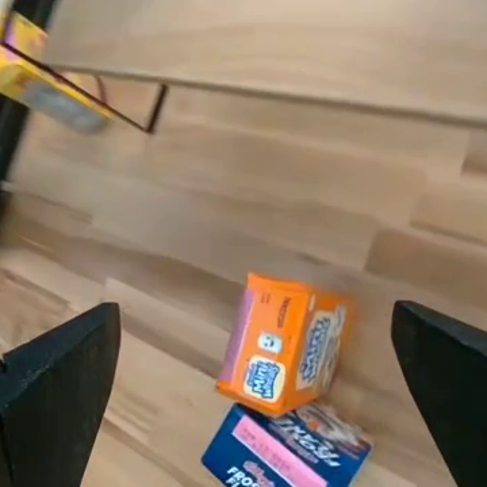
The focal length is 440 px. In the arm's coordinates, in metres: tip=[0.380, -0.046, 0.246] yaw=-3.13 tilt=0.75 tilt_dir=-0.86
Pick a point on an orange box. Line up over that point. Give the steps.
Orange box: at (294, 325)
Where the gripper would land: (411, 327)
Error right in the picture ≈ -0.043 m
Error up in the picture ≈ 0.000 m
Picture right, in the arm's axes = (cos(yaw), sin(yaw)) = (cos(-3.13), sin(-3.13)) = (-1.000, -0.012)
Picture up, in the arm's axes = (-sin(yaw), cos(yaw)) = (0.012, -1.000)
Move = error right × picture right + error up × picture up = -0.043 × (-1.000, -0.012) + 0.000 × (0.012, -1.000) = (0.043, 0.001) m
Target = tip + move = (0.380, -0.046) + (0.043, 0.001) = (0.423, -0.045) m
Length of the move = √(0.043² + 0.001²) = 0.043 m
Lined up already (within 0.02 m)? 0.043 ≥ 0.02, so no
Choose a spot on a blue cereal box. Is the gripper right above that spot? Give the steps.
Blue cereal box: at (299, 448)
Where the gripper would land: (411, 327)
Error right in the picture ≈ -0.047 m
Error up in the picture ≈ -0.067 m
Picture right, in the arm's axes = (cos(yaw), sin(yaw)) = (cos(-3.13), sin(-3.13)) = (-1.000, -0.012)
Picture up, in the arm's axes = (-sin(yaw), cos(yaw)) = (0.012, -1.000)
Move = error right × picture right + error up × picture up = -0.047 × (-1.000, -0.012) + (-0.067) × (0.012, -1.000) = (0.046, 0.068) m
Target = tip + move = (0.380, -0.046) + (0.046, 0.068) = (0.426, 0.022) m
Length of the move = √(0.046² + 0.068²) = 0.082 m
Lined up (within 0.02 m)? 0.082 ≥ 0.02, so no
